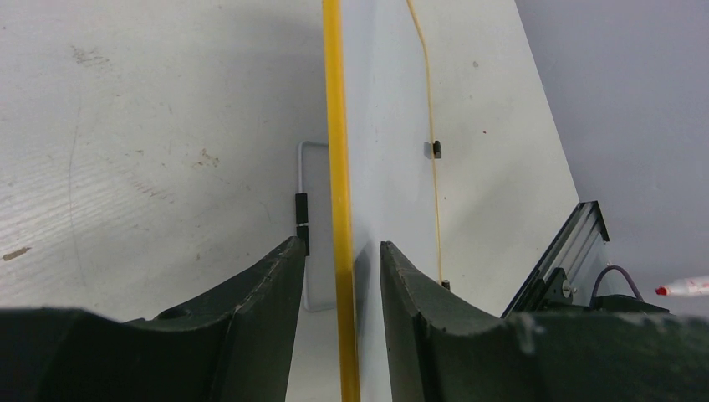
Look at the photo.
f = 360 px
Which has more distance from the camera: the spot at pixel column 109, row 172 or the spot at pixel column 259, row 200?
The spot at pixel column 259, row 200 is farther.
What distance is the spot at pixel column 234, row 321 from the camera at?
2.7 in or so.
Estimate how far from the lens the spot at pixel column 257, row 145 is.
Estimated at 11.9 in.
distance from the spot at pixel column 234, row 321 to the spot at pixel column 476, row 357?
Just about 1.8 in.
